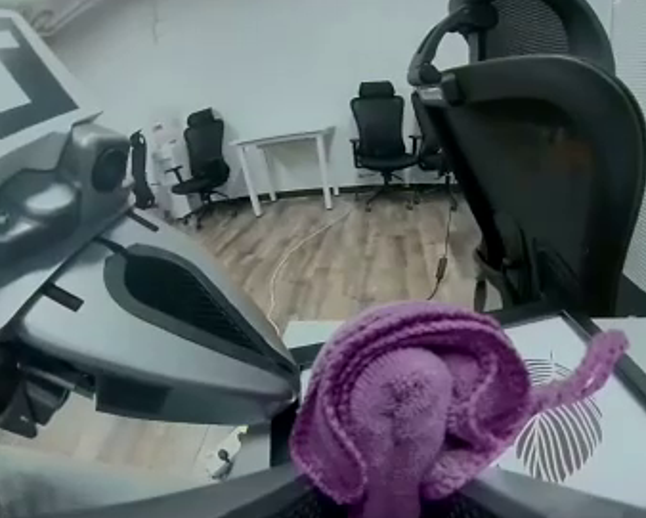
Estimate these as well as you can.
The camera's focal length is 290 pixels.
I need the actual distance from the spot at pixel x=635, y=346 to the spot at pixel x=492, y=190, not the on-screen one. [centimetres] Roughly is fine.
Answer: roughly 47 centimetres
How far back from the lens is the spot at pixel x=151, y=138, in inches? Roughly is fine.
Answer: roughly 131 inches
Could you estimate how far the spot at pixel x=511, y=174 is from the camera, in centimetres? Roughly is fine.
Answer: roughly 39 centimetres
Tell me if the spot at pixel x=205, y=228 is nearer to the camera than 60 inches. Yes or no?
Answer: no
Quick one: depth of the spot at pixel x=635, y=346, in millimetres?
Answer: roughly 122 millimetres
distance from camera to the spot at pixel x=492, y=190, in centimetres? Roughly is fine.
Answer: roughly 52 centimetres
